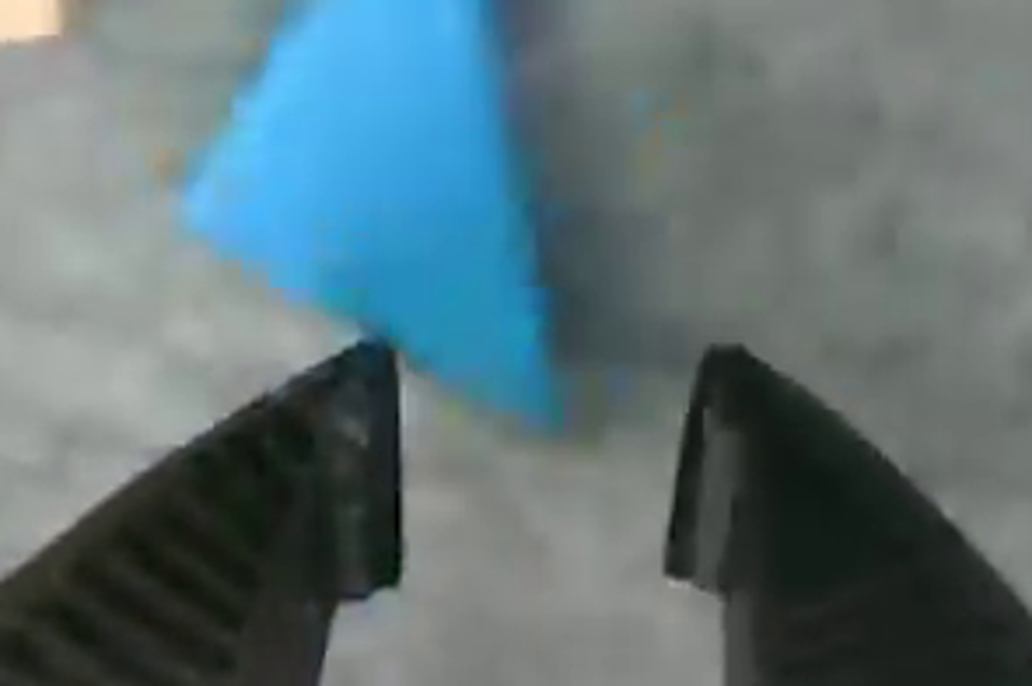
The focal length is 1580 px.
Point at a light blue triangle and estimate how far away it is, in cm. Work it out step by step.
Pixel: (393, 148)
Edge pixels: (201, 150), (514, 118)
Apparent size = √((514 - 201)² + (150 - 118)²) = 315 px
Real size ≈ 2.3 cm
Depth = focal length × real size / apparent size = 1580 × 2.3 / 315 = 11.5 cm
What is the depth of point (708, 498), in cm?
11.4
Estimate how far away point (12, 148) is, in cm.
12.1
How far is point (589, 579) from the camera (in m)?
0.14
